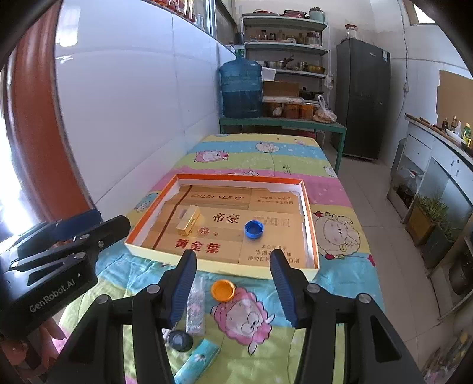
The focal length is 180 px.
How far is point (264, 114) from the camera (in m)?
1.063
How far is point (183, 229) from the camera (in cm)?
29.9
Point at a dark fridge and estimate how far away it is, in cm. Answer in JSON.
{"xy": [354, 107], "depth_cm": 144.4}
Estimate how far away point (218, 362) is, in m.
0.150
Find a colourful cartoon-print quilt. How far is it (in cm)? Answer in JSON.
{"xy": [260, 346], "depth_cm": 16.5}
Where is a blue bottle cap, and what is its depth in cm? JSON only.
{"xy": [253, 228], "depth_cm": 30.9}
